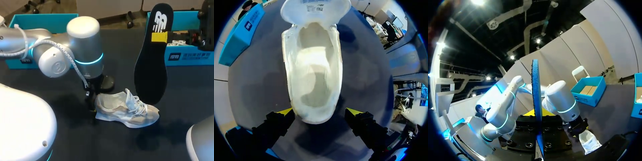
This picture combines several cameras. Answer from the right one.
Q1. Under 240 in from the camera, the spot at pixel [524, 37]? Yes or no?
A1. Yes

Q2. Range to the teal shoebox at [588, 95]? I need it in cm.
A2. Roughly 49.9 cm

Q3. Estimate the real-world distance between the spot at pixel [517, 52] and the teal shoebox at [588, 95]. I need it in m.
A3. Roughly 5.940 m

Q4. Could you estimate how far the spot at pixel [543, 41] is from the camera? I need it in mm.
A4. Roughly 5124 mm

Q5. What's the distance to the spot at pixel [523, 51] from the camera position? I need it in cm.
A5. Roughly 553.9 cm

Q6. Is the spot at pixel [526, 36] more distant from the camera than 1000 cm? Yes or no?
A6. No

